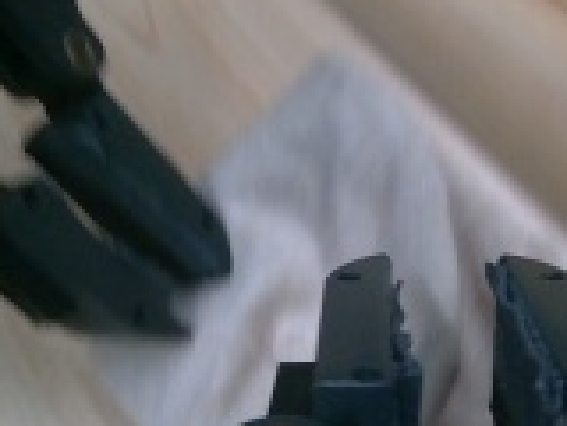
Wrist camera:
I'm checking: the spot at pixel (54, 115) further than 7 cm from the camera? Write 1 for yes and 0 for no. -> 1
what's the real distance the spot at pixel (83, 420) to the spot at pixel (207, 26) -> 11.2 cm.
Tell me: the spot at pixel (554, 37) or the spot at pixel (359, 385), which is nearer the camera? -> The spot at pixel (359, 385).
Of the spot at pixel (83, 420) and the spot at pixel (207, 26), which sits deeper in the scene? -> The spot at pixel (207, 26).
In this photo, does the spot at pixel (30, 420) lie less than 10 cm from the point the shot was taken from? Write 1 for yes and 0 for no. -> 0
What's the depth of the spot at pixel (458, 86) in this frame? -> 19.1 cm.
